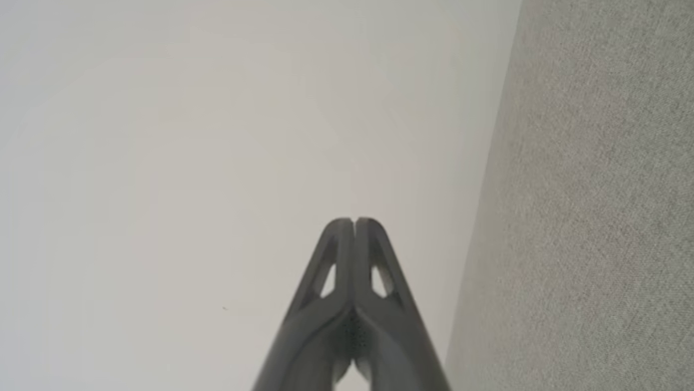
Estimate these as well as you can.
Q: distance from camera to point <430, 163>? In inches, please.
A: approx. 27.0 inches
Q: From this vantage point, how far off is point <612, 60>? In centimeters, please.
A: approx. 20.6 centimeters
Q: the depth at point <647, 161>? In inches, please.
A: approx. 7.3 inches
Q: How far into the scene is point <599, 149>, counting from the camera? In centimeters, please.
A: approx. 21.6 centimeters
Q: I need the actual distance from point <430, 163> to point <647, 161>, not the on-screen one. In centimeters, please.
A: approx. 50.0 centimeters
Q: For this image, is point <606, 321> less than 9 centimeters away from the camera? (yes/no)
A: no
